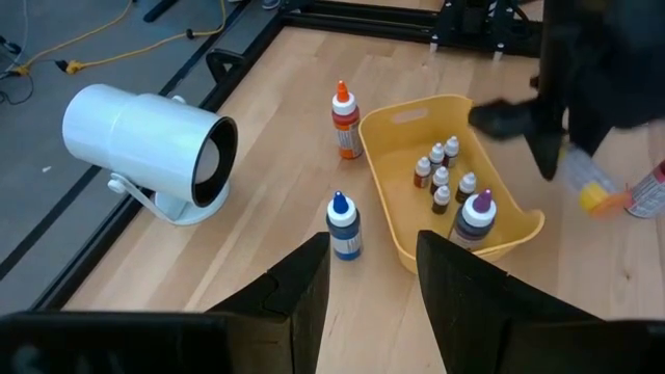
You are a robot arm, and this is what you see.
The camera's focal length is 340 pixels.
Query: Looking at the image, how far left or right of the fingertips is the big white cylinder at (137,134)?
Result: Left 20.9 centimeters.
Query: Horizontally speaking, is the white cap at (468,183) right of the tool tip?
Result: Yes.
Query: Exercise: find the lateral displacement from the fingertips to the yellow tray at (402,128).
Result: Right 7.6 centimeters.
Query: lateral offset of the blue bottle at (343,217) from the gripper fingers?
Result: Left 0.4 centimeters.
Query: How far should the fingers shift up or down, in the wrist frame, to be in line with the orange-red bottle at (345,108)?
Result: Up 1.0 centimeters.
Query: Determine if the end effector, advanced 50 centimeters along its pointing direction, would still be short of the big white cylinder at (137,134).
Result: No.
Query: How far forward must the end effector still travel before its fingertips draw even with the yellow tray at (402,128)?
Result: 34.5 centimeters.
